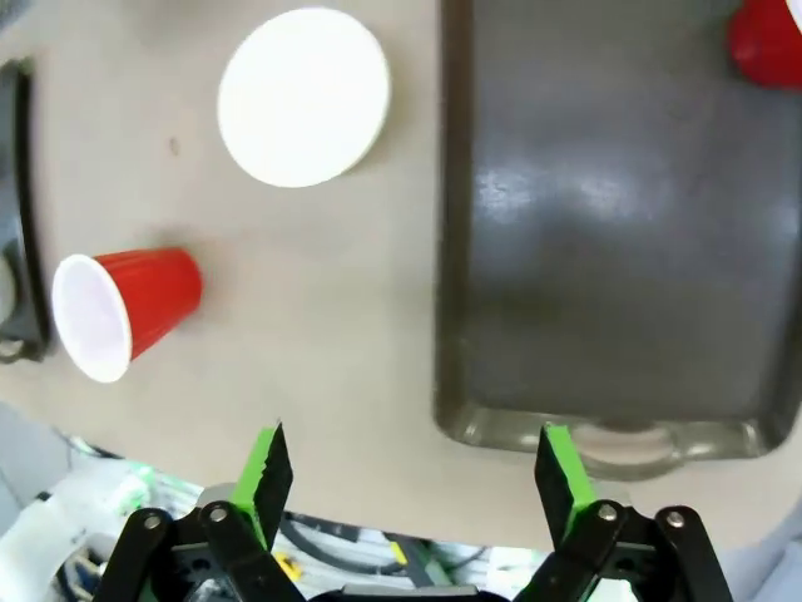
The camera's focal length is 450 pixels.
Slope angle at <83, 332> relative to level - 3 deg
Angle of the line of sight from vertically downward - 22 deg
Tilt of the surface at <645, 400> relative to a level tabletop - 1 deg
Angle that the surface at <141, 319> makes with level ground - 76 deg
